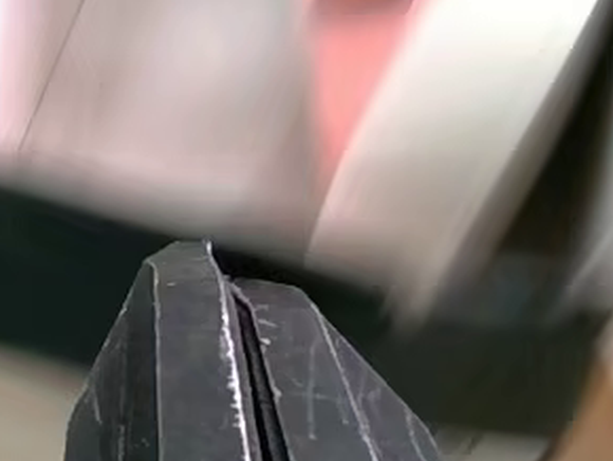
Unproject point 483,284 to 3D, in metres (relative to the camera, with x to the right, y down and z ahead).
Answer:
(0.021, 0.007, 0.108)

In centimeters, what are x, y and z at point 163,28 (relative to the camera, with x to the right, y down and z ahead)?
(-3.6, -5.1, 20.9)

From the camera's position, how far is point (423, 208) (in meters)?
0.111

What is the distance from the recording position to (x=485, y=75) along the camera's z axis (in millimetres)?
117

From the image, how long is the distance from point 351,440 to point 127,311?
0.026 meters

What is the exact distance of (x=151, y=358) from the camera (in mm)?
69

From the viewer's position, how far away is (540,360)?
4.47 inches

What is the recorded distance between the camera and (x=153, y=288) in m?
0.079

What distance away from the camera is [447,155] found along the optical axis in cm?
11.3

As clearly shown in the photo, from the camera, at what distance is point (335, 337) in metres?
0.079

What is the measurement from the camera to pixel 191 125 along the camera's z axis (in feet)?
0.634

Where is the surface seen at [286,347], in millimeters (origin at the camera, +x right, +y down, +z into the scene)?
(-2, 10, 75)

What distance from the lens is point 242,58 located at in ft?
0.652

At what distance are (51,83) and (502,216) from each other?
0.136 meters
